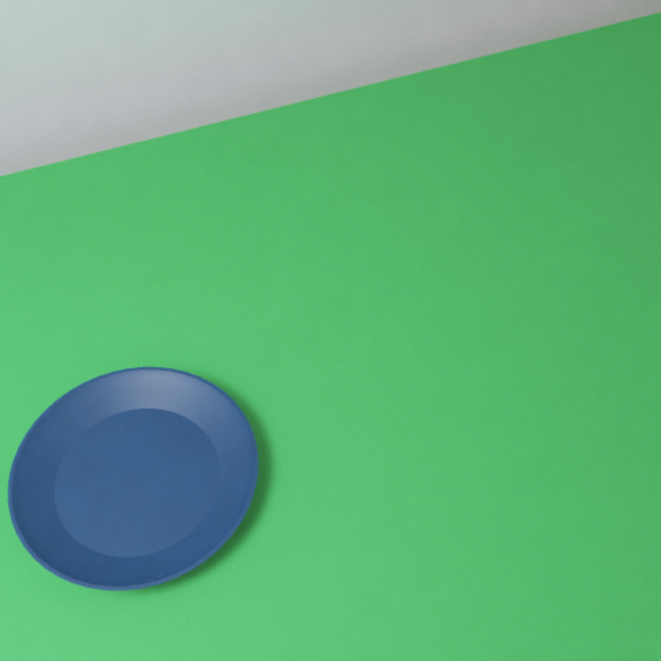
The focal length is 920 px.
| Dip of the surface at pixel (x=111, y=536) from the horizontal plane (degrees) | 0° |
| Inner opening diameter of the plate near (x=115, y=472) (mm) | 205 millimetres |
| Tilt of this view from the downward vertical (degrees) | 36° |
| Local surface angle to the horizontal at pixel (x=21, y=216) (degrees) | 0° |
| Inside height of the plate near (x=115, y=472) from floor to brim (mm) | 17 millimetres |
